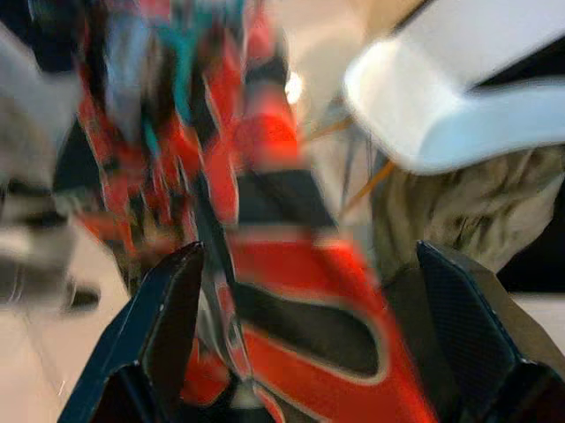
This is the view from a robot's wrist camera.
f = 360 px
| farther one between the spot at column 154, row 329 and the spot at column 553, row 194 | the spot at column 553, row 194 |
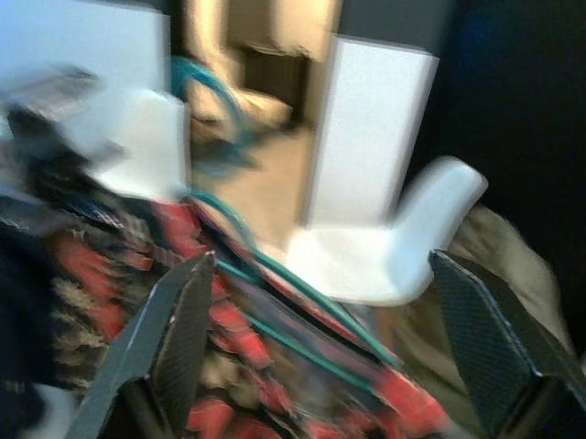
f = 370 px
| farther one between the spot at column 468, row 266 and the spot at column 115, row 393 | the spot at column 468, row 266 |
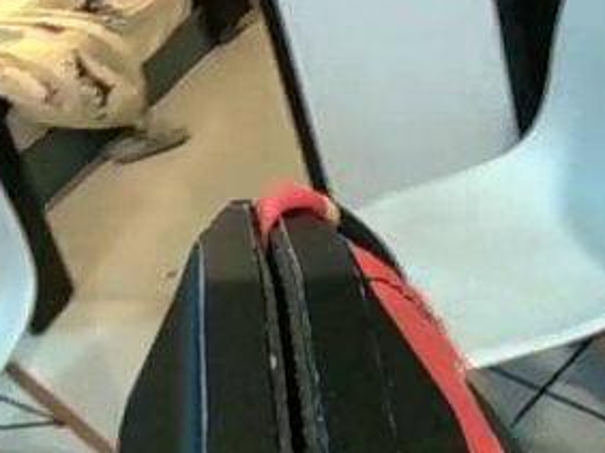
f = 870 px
| farther one between the spot at column 488, row 417 and the spot at column 591, row 215 | the spot at column 591, row 215 |
